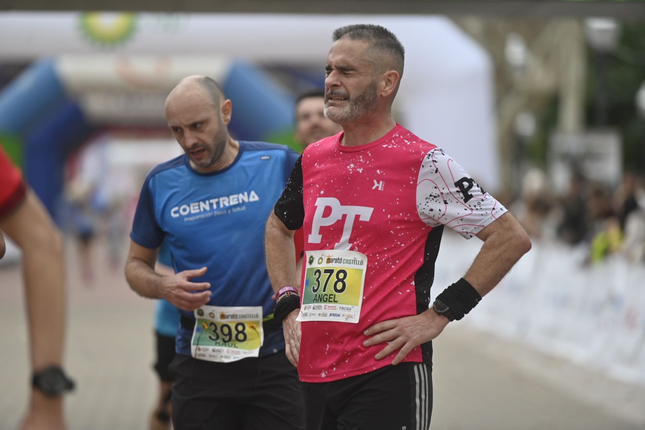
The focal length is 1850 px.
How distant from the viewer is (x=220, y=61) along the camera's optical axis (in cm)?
3650

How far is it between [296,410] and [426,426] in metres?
1.60

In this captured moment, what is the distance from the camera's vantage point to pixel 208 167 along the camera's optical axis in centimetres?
780

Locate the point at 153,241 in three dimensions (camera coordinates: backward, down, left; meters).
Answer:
(-8.00, 0.11, 0.73)

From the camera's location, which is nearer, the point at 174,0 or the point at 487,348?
the point at 174,0

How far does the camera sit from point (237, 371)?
7.61 m

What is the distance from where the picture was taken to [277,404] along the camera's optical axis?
7.61m

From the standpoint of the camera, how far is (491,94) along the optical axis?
33437mm

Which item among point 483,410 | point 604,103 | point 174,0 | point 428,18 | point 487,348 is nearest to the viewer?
point 174,0

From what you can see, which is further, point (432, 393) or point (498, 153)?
point (498, 153)

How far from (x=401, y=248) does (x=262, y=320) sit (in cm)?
174

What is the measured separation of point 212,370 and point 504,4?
20.6 feet

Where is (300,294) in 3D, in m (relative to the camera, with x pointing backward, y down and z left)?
(-6.81, 0.29, 0.08)

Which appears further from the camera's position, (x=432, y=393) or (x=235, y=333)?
(x=235, y=333)

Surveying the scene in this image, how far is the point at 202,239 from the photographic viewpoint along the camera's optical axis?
7672 millimetres

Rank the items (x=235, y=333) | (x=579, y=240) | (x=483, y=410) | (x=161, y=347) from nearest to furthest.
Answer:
(x=235, y=333), (x=161, y=347), (x=483, y=410), (x=579, y=240)

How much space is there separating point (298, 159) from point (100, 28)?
28.5m

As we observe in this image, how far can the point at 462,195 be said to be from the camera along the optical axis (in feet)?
19.5

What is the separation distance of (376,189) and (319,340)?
536mm

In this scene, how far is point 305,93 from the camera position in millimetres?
11477

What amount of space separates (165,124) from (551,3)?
4938cm

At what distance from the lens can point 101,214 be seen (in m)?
54.0

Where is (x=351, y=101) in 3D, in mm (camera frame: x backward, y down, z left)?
(-6113, -375, -97)
